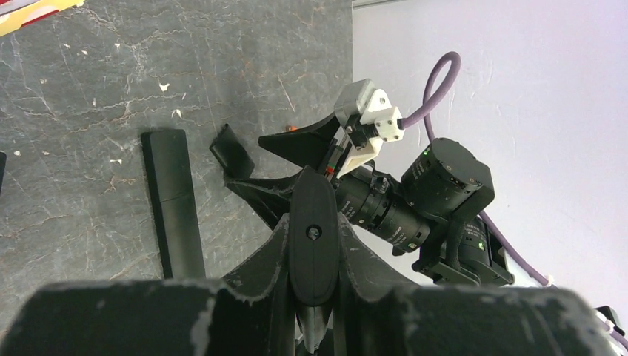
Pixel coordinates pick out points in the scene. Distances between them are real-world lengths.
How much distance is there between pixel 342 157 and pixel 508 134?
0.62 m

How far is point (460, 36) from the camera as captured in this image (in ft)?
2.49

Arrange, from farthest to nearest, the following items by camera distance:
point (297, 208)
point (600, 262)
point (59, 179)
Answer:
point (600, 262), point (59, 179), point (297, 208)

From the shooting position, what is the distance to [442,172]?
0.26 meters

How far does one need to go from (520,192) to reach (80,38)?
0.82 m

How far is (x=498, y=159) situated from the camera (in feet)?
2.44

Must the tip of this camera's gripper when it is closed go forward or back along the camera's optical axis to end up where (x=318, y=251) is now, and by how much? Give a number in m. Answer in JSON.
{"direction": "back", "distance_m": 0.062}

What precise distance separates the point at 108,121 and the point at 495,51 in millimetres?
797

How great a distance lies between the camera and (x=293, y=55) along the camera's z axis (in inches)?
19.55

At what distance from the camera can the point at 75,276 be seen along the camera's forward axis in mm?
206

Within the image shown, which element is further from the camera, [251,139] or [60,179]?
[251,139]

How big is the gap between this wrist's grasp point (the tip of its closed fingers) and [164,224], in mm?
167

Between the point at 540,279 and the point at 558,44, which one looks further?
the point at 558,44

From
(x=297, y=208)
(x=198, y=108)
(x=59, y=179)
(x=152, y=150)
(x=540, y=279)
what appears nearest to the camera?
(x=297, y=208)

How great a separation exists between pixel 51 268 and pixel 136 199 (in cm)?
6.9

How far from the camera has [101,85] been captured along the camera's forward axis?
0.22m

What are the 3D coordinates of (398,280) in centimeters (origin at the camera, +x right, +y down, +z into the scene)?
(1.9, 2.4, 7.6)

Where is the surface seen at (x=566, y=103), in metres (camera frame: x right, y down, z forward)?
(0.539, -0.165, 0.691)

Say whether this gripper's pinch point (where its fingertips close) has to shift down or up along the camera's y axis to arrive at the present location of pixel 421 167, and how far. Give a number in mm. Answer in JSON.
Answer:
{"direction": "up", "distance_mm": 28}

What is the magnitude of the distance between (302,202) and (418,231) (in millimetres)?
243

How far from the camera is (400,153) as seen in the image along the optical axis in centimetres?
81.9

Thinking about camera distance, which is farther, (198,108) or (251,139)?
(251,139)

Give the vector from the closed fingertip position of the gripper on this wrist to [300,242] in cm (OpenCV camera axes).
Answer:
(-0.3, -0.1, -6.2)

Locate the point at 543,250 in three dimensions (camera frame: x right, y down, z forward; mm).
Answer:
(510, 162, 721)

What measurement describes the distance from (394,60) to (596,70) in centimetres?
42.5

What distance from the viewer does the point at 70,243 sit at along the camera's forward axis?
0.20 meters

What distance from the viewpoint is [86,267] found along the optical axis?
0.21m
